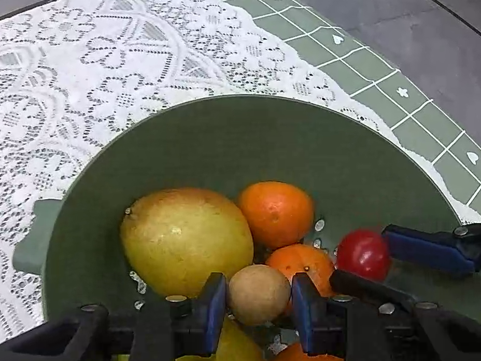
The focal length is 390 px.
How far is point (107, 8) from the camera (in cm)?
36.7
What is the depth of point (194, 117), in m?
0.19
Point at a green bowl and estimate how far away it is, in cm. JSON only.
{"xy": [262, 135], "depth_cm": 21.8}
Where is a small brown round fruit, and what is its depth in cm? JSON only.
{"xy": [260, 294], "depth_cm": 13.9}
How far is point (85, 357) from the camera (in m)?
0.07
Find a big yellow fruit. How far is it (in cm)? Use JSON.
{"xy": [186, 241], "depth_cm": 17.3}
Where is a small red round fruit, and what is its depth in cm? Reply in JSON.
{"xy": [364, 254], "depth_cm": 18.5}
